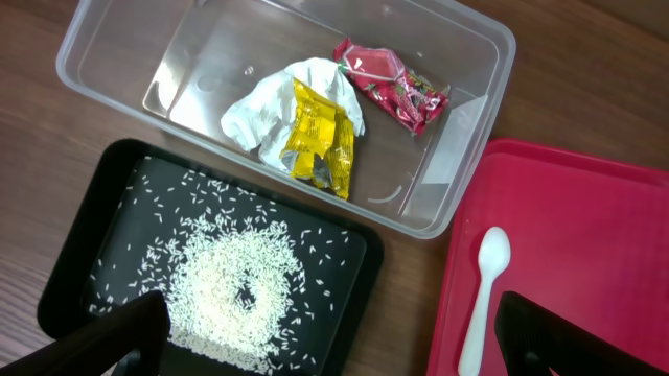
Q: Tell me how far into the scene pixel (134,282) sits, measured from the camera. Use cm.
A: 32.8 centimeters
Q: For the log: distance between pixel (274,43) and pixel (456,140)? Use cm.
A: 21.1 centimeters
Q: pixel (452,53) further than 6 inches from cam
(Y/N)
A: Y
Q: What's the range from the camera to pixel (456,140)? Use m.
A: 0.302 meters
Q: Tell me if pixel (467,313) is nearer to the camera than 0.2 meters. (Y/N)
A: N
